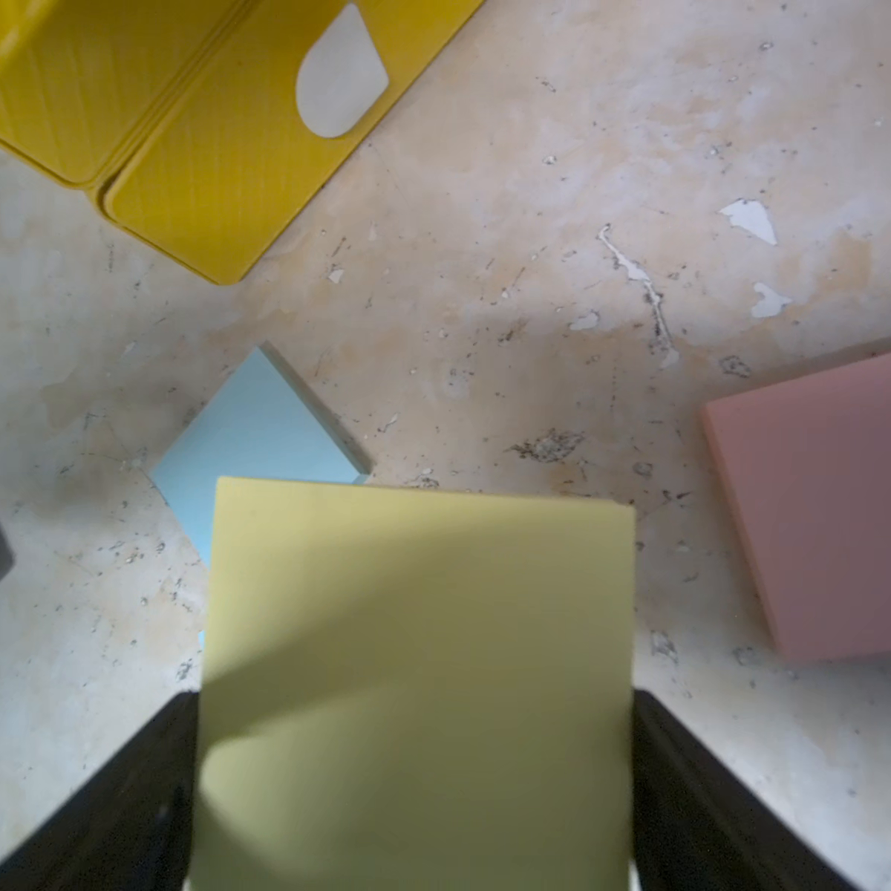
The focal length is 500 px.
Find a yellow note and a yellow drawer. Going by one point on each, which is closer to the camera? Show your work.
Yellow note: pixel (416, 731), depth ≈ 7.9 cm
Yellow drawer: pixel (229, 168), depth ≈ 19.1 cm
Compare the depths: 7.9 < 19.1
Closer: yellow note
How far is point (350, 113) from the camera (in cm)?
20.3
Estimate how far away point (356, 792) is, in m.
0.078
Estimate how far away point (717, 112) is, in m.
0.181
